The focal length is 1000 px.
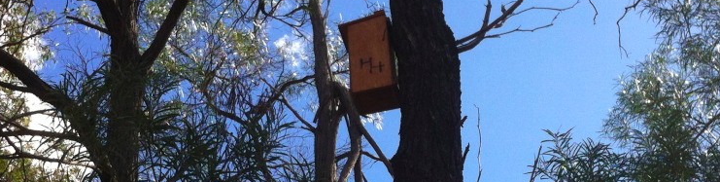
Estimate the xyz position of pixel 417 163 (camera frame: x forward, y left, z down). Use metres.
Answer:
(2.81, -0.16, 0.20)

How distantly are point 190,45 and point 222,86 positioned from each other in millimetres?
2755

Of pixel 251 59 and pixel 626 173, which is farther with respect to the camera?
pixel 251 59

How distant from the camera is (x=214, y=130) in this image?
3039 millimetres

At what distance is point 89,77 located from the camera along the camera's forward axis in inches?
130

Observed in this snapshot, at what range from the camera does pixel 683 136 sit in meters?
3.74

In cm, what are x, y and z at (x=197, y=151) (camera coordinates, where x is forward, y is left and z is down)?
(298, 47, 18)

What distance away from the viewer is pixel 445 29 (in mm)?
3072

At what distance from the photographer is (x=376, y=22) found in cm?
335

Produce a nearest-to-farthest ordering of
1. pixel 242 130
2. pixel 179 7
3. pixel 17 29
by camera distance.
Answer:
1. pixel 242 130
2. pixel 179 7
3. pixel 17 29

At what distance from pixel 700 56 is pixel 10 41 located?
11.9 feet

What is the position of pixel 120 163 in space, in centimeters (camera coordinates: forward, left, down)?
(317, 74, 22)

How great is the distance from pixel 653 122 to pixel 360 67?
158 centimetres

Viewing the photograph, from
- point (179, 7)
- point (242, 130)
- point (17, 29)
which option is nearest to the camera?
point (242, 130)

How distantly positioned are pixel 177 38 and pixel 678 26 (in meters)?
2.94

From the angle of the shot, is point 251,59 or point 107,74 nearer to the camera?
point 107,74

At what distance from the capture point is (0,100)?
6.27 metres

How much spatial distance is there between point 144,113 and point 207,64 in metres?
2.53

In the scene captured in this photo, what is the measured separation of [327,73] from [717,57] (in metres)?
2.46

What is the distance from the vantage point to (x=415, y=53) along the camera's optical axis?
3.01 m

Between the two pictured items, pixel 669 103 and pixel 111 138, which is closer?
pixel 111 138

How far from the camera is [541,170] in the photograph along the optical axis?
3397mm

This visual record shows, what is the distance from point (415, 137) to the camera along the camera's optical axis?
2.85 metres
